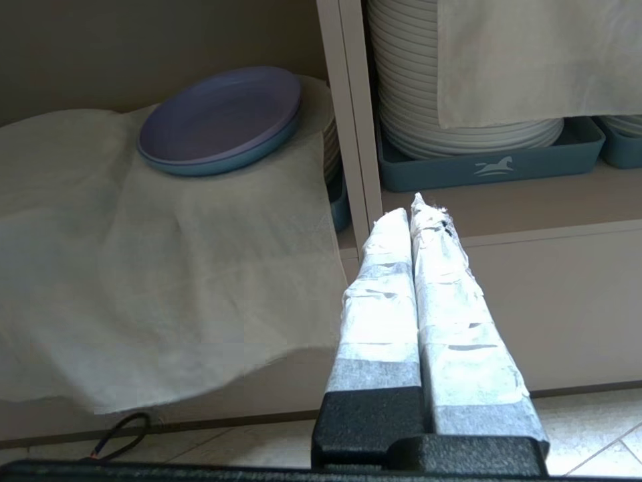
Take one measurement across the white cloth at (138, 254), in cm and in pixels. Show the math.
Physical size ≈ 37.4 cm
Edge pixels: (120, 114), (158, 403)
Apparent size = sqrt((158 - 120)^2 + (403 - 114)^2) = 291 px
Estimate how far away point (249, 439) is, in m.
0.72
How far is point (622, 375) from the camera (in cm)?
64.2
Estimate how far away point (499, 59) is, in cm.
41.7
